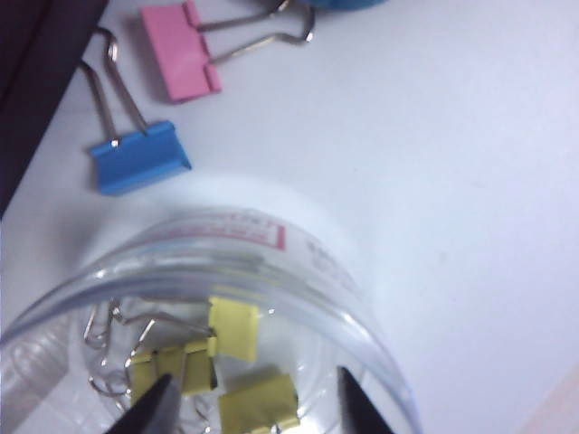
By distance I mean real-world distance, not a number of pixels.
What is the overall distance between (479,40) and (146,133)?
0.331ft

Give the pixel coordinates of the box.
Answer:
(298, 271)

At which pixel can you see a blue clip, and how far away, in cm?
(141, 158), 11.9 cm

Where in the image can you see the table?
[452, 182]

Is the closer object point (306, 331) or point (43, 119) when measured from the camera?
point (43, 119)

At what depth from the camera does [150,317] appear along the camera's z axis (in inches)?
5.24

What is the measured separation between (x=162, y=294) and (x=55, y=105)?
2.45 inches

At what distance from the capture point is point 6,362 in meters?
0.13

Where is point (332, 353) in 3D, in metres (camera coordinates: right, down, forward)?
(0.012, 0.045, 0.138)

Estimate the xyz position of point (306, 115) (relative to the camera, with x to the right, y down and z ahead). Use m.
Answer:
(0.003, -0.031, 0.122)

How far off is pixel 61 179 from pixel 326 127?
81 mm

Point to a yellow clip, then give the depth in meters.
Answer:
(260, 404), 0.135 meters

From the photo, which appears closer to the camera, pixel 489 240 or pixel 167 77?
pixel 167 77

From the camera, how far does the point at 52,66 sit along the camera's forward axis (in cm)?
10.6

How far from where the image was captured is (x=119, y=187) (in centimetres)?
11.8

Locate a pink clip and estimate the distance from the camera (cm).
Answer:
(185, 51), 11.4 cm

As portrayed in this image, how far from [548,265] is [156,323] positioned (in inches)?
5.11

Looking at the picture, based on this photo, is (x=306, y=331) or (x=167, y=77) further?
(x=306, y=331)

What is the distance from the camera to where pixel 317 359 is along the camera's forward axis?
0.14m

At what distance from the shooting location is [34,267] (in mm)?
128

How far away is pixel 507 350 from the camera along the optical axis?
0.14 metres

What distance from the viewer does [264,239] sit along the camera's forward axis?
0.12 metres
